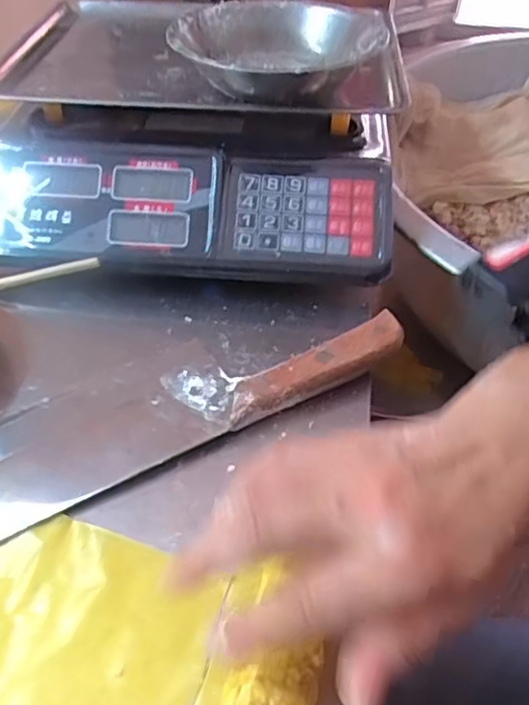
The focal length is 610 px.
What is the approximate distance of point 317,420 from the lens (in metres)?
0.393

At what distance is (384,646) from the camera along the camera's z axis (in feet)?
0.747

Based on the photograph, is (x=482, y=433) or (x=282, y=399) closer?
(x=482, y=433)

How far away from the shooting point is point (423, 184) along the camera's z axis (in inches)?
24.63

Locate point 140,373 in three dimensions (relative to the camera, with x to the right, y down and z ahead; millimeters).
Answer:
(-83, 14, 406)

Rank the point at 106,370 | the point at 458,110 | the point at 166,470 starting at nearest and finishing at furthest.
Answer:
the point at 166,470 → the point at 106,370 → the point at 458,110

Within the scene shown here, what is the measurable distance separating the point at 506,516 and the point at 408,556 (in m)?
0.049

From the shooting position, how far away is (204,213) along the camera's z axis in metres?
0.458

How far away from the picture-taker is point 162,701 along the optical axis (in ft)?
0.925

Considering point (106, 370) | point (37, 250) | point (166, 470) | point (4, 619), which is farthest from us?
point (37, 250)

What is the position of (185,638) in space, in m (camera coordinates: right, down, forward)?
(-0.038, 0.137, 0.299)

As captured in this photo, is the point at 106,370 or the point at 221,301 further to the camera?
the point at 221,301

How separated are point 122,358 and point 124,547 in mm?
138

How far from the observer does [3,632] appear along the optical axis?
0.297 meters

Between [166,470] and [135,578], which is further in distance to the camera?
[166,470]

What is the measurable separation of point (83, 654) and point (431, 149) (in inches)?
23.06

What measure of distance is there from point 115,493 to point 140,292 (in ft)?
0.553

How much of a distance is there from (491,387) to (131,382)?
0.747ft

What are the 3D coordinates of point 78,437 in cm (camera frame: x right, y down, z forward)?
(-11.3, 5.2, 37.5)

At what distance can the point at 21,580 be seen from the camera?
1.034 feet

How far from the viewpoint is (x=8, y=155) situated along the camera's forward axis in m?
0.468

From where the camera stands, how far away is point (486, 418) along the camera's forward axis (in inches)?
10.28

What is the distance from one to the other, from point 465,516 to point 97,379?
25.9 cm
